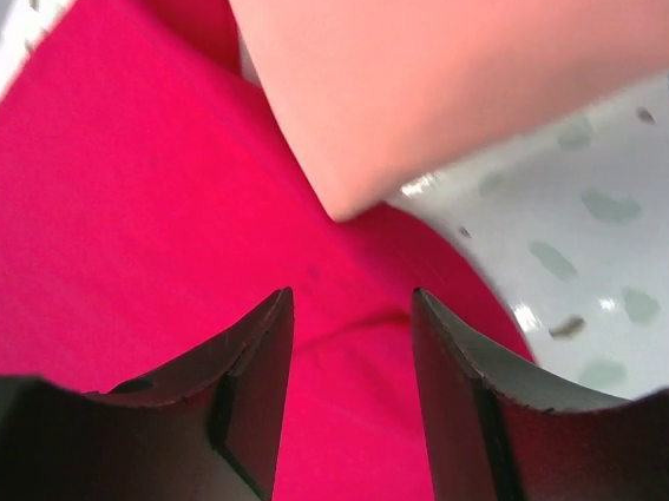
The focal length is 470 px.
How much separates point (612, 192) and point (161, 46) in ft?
0.599

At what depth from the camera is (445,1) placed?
5.30 inches

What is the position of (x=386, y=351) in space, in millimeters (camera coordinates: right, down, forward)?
(25, 48, 219)

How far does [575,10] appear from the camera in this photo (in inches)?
4.68

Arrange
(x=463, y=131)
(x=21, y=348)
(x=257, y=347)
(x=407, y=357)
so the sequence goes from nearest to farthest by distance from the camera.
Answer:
(x=257, y=347), (x=463, y=131), (x=407, y=357), (x=21, y=348)

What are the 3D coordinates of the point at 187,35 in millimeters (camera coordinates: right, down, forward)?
(-63, -92, 200)

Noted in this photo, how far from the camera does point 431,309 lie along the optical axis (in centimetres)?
12.4

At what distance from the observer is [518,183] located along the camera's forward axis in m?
0.167

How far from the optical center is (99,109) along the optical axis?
0.906 feet

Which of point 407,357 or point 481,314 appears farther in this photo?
point 407,357

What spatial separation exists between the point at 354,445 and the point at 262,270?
0.107m

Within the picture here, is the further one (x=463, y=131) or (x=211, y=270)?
(x=211, y=270)

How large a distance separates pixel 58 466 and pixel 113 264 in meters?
0.306

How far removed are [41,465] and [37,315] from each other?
17.21 inches

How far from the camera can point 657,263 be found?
0.497ft

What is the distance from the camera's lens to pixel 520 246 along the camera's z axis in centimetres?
17.4

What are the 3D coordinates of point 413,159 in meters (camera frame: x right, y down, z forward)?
(0.027, -0.031, 0.155)

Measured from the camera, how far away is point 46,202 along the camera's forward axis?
13.39 inches

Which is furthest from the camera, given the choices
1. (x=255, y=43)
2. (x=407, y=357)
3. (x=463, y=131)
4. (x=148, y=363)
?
(x=148, y=363)

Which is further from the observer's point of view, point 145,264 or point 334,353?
point 145,264

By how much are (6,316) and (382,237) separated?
419mm

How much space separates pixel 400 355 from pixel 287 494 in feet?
0.487

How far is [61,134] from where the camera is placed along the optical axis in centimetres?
30.5
